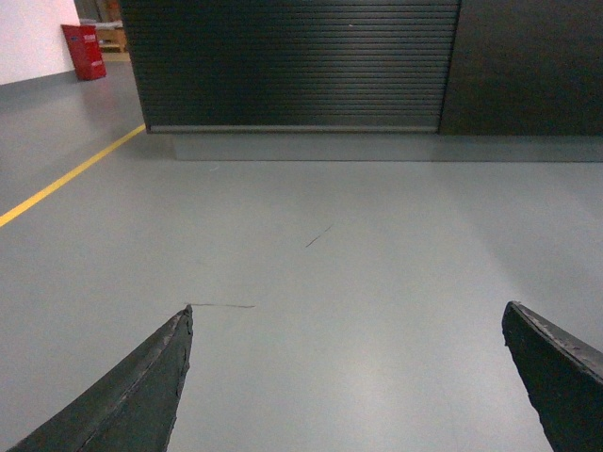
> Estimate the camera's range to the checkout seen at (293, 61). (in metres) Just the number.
1.592
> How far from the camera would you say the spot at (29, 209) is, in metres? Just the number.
1.459
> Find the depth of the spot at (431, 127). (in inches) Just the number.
66.9
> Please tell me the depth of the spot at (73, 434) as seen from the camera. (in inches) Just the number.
2.5
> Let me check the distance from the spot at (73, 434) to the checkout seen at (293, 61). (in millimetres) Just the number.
1708
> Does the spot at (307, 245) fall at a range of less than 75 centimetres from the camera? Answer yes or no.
No.
